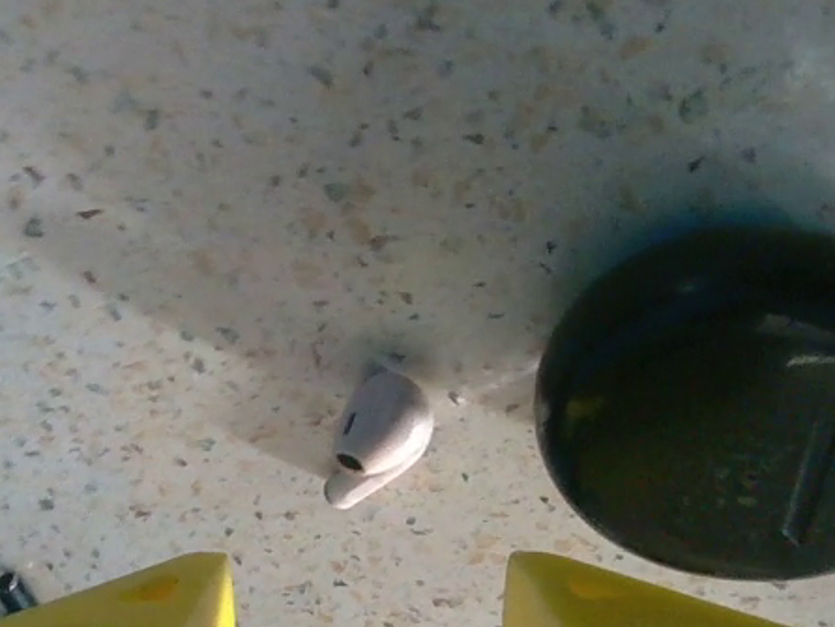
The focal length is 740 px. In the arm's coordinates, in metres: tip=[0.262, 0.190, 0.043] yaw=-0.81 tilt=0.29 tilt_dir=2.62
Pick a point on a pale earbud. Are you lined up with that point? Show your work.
Pale earbud: at (384, 429)
Spot straight below the gripper: (408, 465)
Error right in the picture ≈ -0.003 m
Error up in the picture ≈ 0.010 m
Picture right, in the arm's axes = (cos(yaw), sin(yaw)) = (cos(-0.81), sin(-0.81)) = (0.689, -0.724)
Picture up, in the arm's axes = (-sin(yaw), cos(yaw)) = (0.724, 0.689)
Move = error right × picture right + error up × picture up = -0.003 × (0.689, -0.724) + 0.010 × (0.724, 0.689) = (0.005, 0.009) m
Target = tip + move = (0.262, 0.190) + (0.005, 0.009) = (0.267, 0.199) m
Length of the move = √(0.005² + 0.009²) = 0.010 m
Lined up (within 0.02 m)? 0.010 < 0.02, so yes
